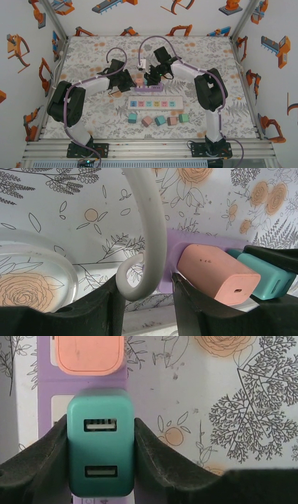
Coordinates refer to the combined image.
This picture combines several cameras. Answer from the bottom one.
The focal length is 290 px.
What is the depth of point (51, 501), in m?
0.07
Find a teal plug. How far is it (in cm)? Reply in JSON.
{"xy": [101, 442], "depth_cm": 10.9}
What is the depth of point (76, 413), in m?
0.11
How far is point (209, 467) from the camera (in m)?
0.19
